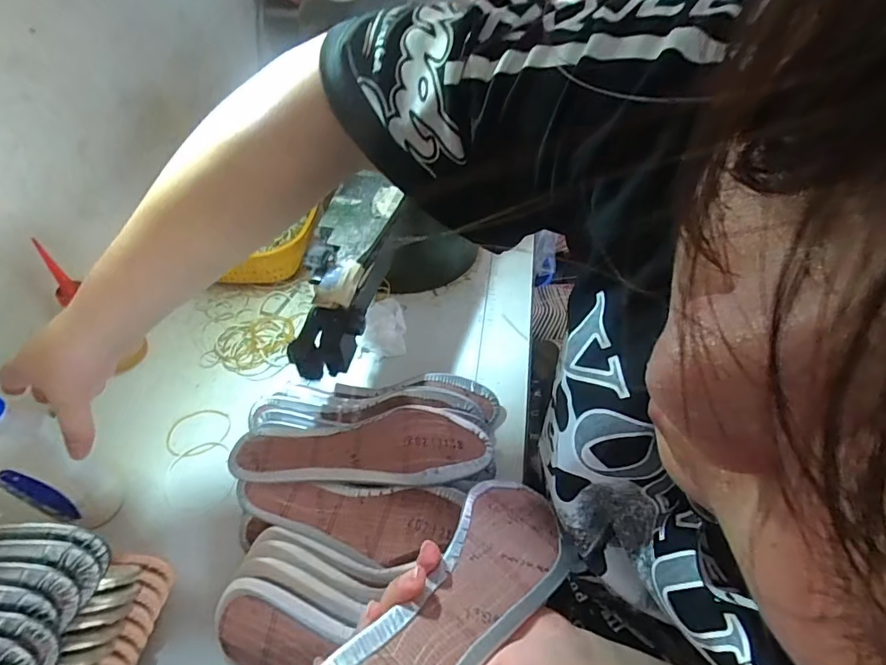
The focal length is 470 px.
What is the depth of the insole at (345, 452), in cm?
43.5
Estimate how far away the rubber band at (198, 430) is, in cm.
52.8
